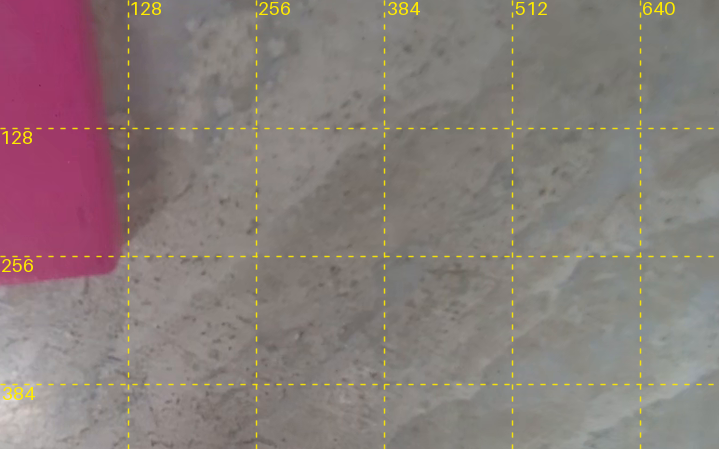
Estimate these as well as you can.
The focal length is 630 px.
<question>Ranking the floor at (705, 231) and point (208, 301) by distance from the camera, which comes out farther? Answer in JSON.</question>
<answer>{"estimate": "floor at (705, 231)"}</answer>
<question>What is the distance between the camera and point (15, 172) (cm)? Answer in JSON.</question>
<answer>{"estimate_cm": 8.0}</answer>
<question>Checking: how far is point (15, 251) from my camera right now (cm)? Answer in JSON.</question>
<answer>{"estimate_cm": 8.2}</answer>
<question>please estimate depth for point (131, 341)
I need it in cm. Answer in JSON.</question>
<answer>{"estimate_cm": 10.5}</answer>
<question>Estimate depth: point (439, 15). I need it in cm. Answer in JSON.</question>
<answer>{"estimate_cm": 10.9}</answer>
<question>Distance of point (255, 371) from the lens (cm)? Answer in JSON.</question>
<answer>{"estimate_cm": 11.2}</answer>
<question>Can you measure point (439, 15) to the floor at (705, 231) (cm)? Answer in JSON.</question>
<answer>{"estimate_cm": 6.1}</answer>
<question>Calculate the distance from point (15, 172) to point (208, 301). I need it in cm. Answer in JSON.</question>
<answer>{"estimate_cm": 3.9}</answer>
